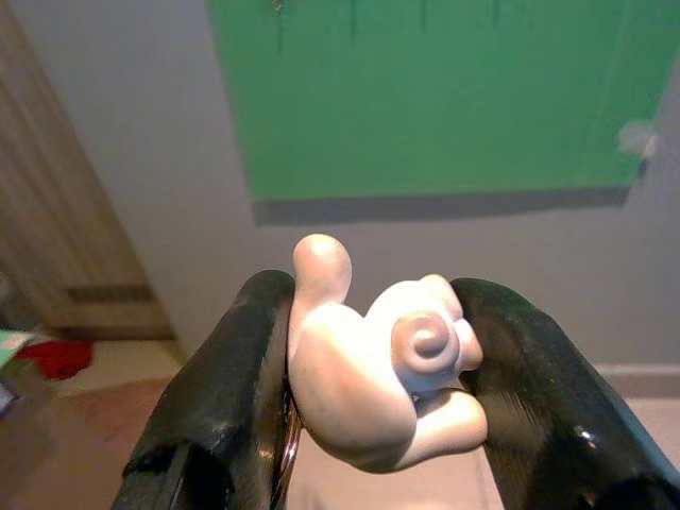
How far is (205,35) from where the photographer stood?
0.583 meters

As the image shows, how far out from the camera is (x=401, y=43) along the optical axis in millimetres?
555

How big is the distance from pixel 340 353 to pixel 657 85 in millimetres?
680

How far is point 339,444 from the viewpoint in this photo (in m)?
0.069

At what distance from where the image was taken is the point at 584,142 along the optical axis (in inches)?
24.11

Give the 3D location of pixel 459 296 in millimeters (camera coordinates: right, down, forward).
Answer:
(25, 9, 91)

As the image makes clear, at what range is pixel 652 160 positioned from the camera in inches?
24.69

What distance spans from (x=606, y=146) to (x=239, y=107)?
0.534m

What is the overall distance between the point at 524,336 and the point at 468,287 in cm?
2.3

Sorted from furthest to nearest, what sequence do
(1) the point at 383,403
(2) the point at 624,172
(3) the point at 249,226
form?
1. (3) the point at 249,226
2. (2) the point at 624,172
3. (1) the point at 383,403

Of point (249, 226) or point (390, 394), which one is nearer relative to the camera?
point (390, 394)

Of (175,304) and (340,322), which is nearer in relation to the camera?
(340,322)

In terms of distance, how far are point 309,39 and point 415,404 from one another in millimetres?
581

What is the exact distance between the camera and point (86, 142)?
28.51 inches

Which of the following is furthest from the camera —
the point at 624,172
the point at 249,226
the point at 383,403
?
the point at 249,226

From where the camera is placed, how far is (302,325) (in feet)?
0.255

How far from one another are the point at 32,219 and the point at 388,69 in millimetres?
899

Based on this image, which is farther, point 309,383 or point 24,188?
point 24,188

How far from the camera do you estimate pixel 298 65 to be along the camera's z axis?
585 mm

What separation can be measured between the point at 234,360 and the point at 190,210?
772 mm

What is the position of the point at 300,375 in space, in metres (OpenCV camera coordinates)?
(-0.007, 0.020, 0.073)

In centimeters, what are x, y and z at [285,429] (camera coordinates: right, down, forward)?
(-1.0, 2.9, 7.3)

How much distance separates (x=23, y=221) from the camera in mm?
997
